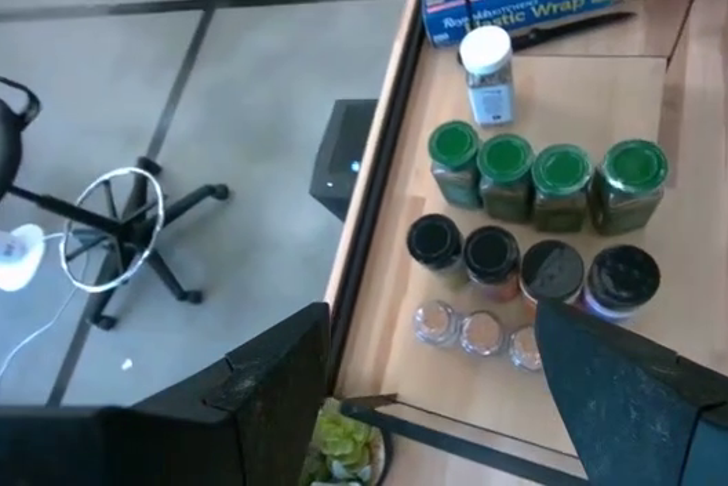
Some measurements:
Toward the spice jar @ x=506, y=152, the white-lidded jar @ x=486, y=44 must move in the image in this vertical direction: down.
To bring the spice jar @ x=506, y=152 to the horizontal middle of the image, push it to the left.
